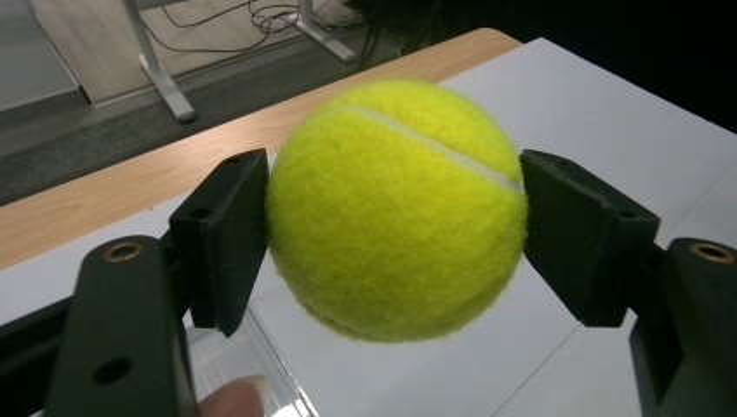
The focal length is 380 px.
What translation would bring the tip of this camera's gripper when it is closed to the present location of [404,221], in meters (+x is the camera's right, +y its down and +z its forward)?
(0.001, 0.007, -0.042)

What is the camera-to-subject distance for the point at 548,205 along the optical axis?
8.7 cm

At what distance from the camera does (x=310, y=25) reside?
1965mm

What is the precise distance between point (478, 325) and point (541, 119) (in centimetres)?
29.3

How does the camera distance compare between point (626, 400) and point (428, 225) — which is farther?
point (626, 400)

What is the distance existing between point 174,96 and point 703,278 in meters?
1.736

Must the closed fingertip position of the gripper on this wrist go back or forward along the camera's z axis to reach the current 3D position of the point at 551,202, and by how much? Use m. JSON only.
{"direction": "back", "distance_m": 0.022}

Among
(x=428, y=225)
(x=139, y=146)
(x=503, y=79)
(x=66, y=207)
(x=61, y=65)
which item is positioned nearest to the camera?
(x=428, y=225)

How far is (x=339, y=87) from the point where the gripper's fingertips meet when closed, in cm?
43.6

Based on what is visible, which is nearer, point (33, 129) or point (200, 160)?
point (200, 160)

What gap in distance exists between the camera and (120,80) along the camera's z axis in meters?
1.619

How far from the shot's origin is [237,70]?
173.6 centimetres

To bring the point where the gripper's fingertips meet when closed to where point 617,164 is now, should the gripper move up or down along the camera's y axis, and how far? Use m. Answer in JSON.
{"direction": "up", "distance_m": 0.045}

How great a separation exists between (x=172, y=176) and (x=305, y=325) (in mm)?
231

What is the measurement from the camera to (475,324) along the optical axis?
0.926 ft

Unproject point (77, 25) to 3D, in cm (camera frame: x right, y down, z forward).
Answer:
(-147.8, -93.3, 190.0)

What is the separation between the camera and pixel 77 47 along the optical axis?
1767mm

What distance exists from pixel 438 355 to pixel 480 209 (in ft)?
0.739

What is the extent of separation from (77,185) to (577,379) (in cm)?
47.8

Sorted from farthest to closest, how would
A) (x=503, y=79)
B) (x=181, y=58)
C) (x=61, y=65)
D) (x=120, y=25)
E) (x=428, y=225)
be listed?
(x=120, y=25)
(x=181, y=58)
(x=61, y=65)
(x=503, y=79)
(x=428, y=225)

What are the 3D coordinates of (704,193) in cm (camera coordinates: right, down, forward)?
(35.2, -1.6, 39.2)

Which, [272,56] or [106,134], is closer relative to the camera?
[106,134]

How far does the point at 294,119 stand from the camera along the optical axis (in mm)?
464

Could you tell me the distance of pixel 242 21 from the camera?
2.033 m

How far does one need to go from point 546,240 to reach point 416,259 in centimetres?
3.9

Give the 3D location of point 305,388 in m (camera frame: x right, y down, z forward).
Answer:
(-0.042, 0.117, 0.246)

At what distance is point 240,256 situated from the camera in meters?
0.081
